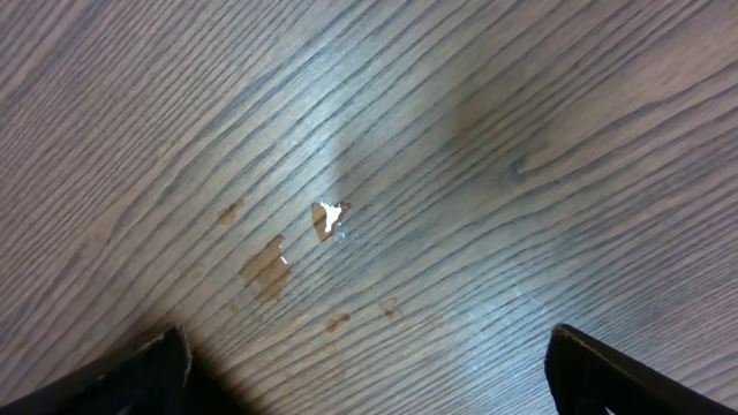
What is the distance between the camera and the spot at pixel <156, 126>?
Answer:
Approx. 8.3 inches.
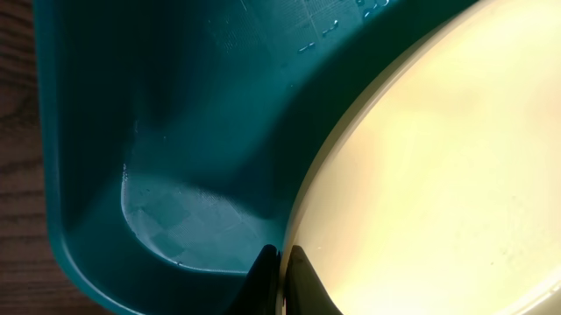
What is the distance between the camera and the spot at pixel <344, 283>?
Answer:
Approx. 4.5 inches.
